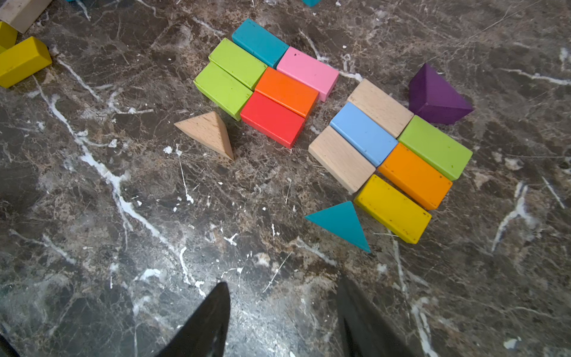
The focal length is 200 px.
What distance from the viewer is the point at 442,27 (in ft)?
0.743

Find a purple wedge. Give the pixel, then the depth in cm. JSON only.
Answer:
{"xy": [439, 95], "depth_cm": 18.0}

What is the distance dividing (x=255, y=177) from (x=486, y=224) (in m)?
0.221

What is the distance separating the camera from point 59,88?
0.235 m

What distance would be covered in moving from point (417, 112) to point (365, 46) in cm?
9.4

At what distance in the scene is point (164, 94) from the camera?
8.91 inches

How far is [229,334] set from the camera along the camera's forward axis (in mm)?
177

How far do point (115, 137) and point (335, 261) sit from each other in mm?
261

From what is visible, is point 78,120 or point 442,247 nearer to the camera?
point 442,247

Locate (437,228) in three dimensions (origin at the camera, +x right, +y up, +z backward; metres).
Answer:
(0.142, -0.044, -0.186)

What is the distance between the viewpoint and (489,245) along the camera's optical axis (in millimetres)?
181

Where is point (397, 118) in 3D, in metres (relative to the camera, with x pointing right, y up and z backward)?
(0.109, 0.052, -0.193)

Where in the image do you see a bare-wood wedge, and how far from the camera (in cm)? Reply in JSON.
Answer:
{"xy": [208, 133], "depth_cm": 18.3}

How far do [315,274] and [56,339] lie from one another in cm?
24.5

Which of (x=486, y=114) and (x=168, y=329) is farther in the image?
(x=486, y=114)

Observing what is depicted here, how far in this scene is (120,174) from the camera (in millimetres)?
211

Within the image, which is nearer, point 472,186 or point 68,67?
point 472,186

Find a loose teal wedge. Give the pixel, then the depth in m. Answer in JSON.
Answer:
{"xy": [341, 222], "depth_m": 0.162}

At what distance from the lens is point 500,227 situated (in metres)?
0.183

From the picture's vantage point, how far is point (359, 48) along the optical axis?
8.91 inches
